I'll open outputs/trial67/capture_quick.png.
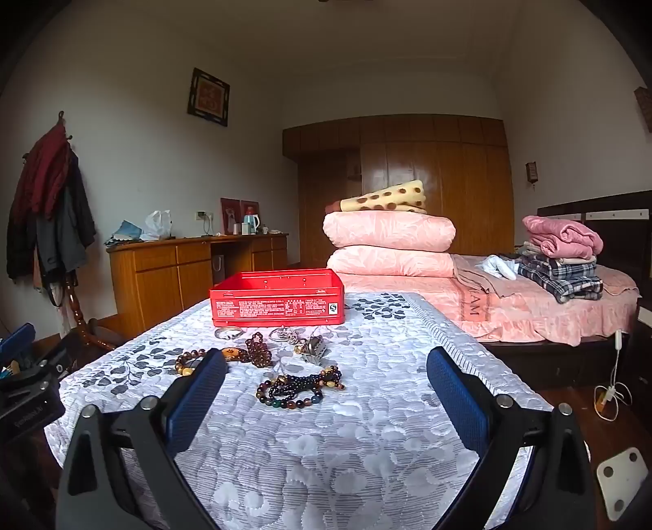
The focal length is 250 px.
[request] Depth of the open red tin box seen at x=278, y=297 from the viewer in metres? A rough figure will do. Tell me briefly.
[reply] 0.4 m or so.
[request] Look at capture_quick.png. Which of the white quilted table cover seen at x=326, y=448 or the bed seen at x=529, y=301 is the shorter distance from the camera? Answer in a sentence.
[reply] The white quilted table cover is closest.
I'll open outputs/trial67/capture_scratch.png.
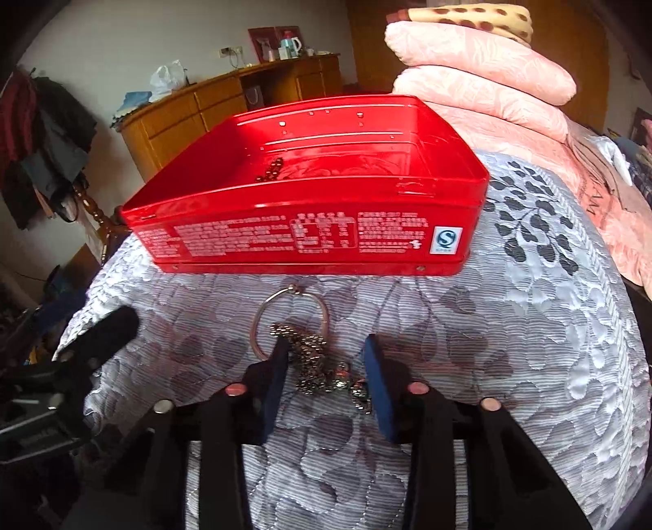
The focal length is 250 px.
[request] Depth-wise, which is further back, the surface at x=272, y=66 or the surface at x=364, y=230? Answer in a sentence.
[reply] The surface at x=272, y=66 lies farther out.
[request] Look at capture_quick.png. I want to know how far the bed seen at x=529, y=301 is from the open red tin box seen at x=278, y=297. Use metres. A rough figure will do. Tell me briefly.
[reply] Around 1.0 m, point to point.
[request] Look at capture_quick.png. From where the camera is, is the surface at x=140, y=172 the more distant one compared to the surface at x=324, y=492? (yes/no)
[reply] Yes
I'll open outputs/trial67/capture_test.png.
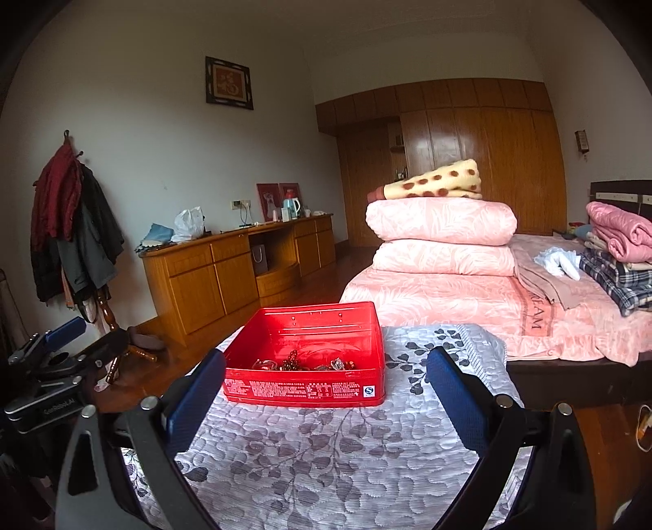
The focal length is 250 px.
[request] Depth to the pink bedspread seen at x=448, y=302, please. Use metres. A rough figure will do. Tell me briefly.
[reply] Close to 0.8 m.
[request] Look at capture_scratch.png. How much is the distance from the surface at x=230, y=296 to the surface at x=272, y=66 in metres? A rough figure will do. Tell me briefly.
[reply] About 2.1 m.
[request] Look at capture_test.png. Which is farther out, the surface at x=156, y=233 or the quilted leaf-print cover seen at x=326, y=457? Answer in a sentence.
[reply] The surface at x=156, y=233 is the farther one.
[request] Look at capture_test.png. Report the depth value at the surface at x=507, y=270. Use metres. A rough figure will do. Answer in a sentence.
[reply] I'd say 0.8 m.
